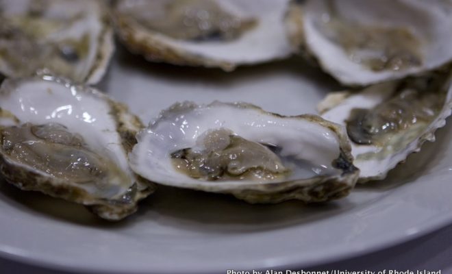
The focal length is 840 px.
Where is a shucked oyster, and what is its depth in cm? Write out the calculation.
Pixel: (245, 153)
Opposite edges: (138, 141), (356, 170)
Apparent size = √((356 − 138)² + (170 − 141)²) = 220 px
Actual size ≈ 8.7 cm
Distance from the camera = focal length × actual size ÷ apparent size = 840 × 8.7 ÷ 220 = 33.2 cm
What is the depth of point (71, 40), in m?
0.424
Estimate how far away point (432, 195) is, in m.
0.318
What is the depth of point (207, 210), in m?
0.335
